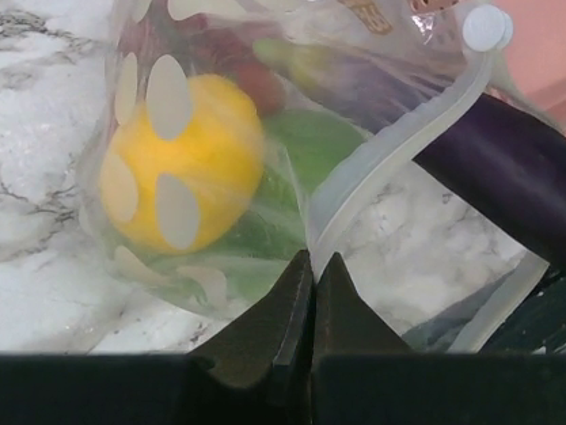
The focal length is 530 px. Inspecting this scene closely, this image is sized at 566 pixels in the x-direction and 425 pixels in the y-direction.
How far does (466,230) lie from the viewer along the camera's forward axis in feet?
1.39

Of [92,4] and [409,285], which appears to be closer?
[92,4]

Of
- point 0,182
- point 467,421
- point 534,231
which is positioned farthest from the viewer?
point 0,182

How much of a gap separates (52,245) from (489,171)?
26.7 cm

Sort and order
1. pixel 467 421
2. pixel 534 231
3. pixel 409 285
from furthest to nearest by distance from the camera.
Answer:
pixel 409 285 → pixel 534 231 → pixel 467 421

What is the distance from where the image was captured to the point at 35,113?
0.34 metres

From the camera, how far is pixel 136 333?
363mm

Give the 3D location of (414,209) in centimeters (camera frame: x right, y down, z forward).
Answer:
(10.3, -0.2, 40.9)

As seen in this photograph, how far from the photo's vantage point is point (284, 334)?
3.45 inches

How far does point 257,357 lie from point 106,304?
0.30m

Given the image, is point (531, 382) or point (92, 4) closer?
point (531, 382)

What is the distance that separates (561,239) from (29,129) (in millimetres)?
303

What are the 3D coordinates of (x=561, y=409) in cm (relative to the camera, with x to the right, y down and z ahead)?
(1.6, 1.1, 3.0)

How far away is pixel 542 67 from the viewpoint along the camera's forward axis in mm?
426

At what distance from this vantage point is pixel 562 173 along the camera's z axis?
20.4cm

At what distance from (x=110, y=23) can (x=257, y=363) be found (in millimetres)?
317

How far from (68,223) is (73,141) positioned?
5.1cm

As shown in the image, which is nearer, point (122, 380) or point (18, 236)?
point (122, 380)

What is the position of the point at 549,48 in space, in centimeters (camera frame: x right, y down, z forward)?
(22.7, -14.1, 42.7)

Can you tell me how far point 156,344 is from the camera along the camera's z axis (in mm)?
367

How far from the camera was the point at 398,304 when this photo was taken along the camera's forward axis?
0.41 metres

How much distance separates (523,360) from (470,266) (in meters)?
0.42

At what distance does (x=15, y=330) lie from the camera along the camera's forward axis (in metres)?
0.34
